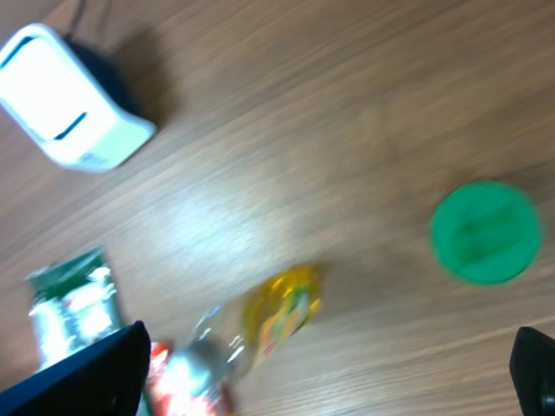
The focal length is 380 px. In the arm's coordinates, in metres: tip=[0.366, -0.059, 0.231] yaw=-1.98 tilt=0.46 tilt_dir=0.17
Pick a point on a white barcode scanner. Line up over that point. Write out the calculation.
White barcode scanner: pixel (54, 86)
Going straight down, the gripper lands at: (404, 235)
Error right in the picture ~ -0.323 m
Error up in the picture ~ 0.138 m
Picture right, in the arm's axes = (cos(yaw), sin(yaw)) = (cos(-1.98), sin(-1.98)) = (-0.398, -0.917)
Picture up, in the arm's axes = (-sin(yaw), cos(yaw)) = (0.917, -0.398)
Move = error right * picture right + error up * picture up = -0.323 * (-0.398, -0.917) + 0.138 * (0.917, -0.398) = (0.255, 0.241) m
Target = tip + move = (0.366, -0.059) + (0.255, 0.241) = (0.621, 0.182) m
Length of the move = sqrt(0.255**2 + 0.241**2) = 0.351 m
Already lined up (within 0.02 m)? 0.351 >= 0.02, so no
